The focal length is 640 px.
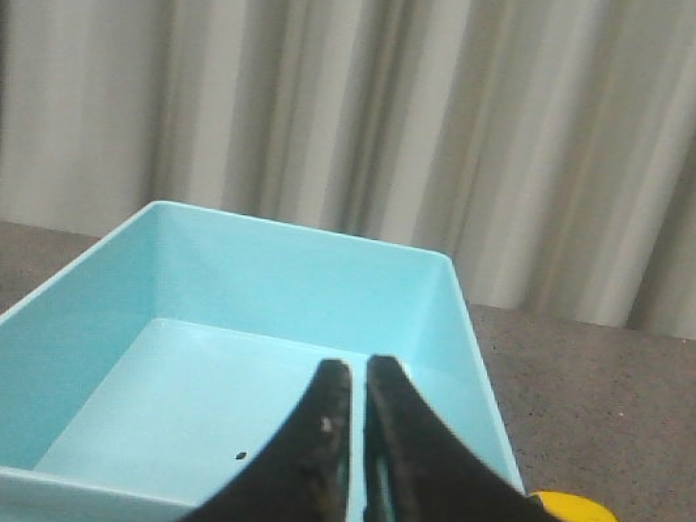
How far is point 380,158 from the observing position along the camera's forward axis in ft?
2.301

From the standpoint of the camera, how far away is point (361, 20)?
624 millimetres

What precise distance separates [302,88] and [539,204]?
0.922ft

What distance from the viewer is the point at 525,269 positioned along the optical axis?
72.0 centimetres

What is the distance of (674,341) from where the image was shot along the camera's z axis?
755 mm

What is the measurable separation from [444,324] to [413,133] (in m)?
0.276

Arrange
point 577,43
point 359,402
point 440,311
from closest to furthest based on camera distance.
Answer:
point 359,402 < point 440,311 < point 577,43

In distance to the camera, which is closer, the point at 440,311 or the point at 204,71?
the point at 440,311

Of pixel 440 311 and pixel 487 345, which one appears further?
pixel 487 345

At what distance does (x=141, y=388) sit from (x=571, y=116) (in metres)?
0.487

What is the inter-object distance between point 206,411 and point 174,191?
0.331 meters

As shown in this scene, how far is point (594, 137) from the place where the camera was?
2.279 feet

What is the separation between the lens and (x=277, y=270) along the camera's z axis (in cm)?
52.6

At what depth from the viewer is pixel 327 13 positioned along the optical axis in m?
0.639

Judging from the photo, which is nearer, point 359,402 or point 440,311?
point 359,402

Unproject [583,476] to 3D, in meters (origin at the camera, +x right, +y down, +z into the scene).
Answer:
(0.170, 0.156, 0.468)

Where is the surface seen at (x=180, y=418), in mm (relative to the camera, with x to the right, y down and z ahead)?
(-109, 103, 426)

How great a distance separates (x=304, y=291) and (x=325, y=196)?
17.7 centimetres

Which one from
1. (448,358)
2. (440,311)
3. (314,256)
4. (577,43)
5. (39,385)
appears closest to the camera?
(39,385)

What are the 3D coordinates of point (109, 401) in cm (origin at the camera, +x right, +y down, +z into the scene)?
(-15.5, 9.1, 42.5)

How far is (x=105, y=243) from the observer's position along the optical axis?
0.414 meters

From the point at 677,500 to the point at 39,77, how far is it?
2.152 ft

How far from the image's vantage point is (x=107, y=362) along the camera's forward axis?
1.476 ft
